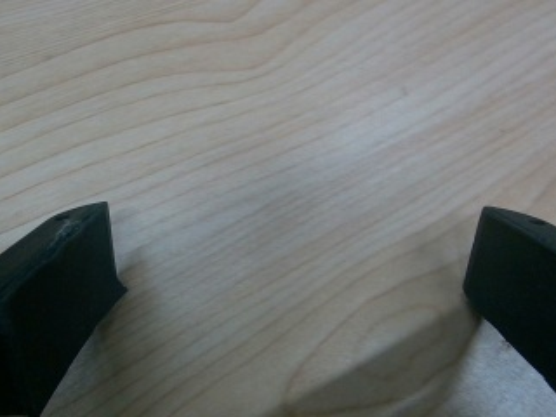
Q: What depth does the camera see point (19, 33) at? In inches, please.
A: 5.1 inches
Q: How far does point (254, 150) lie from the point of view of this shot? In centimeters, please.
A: 11.4 centimeters
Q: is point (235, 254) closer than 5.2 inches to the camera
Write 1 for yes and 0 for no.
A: 1
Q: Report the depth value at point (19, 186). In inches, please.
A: 4.1 inches
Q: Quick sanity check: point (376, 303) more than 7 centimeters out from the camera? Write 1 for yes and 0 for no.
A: 1
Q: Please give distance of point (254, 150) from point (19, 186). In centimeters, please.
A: 6.9 centimeters
